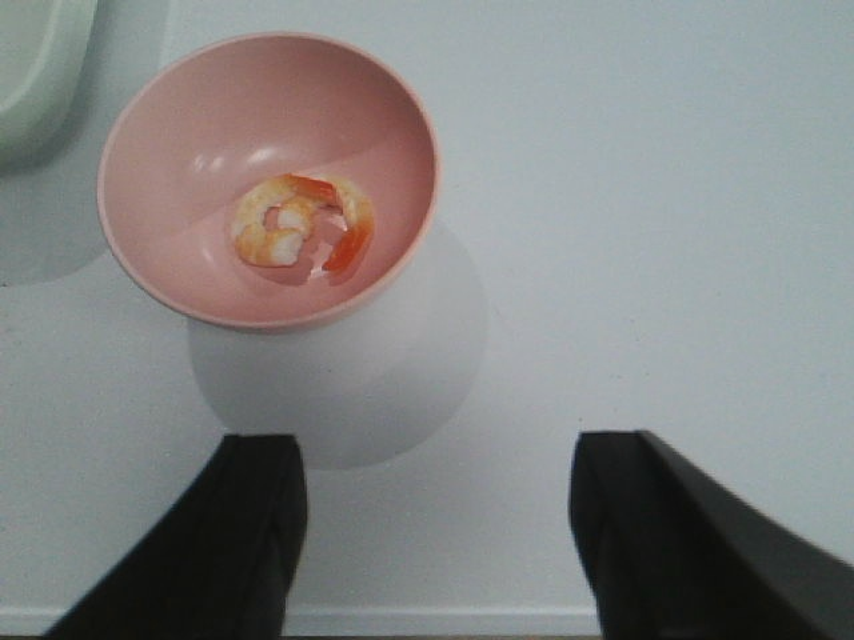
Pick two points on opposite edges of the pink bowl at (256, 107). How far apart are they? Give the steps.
Real size ≈ 13.2 cm
Edges: (99, 174), (437, 186)
Apparent size = √((437 − 99)² + (186 − 174)²) = 338 px
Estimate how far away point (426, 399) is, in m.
0.29
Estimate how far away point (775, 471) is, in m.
0.29
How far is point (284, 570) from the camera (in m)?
0.10
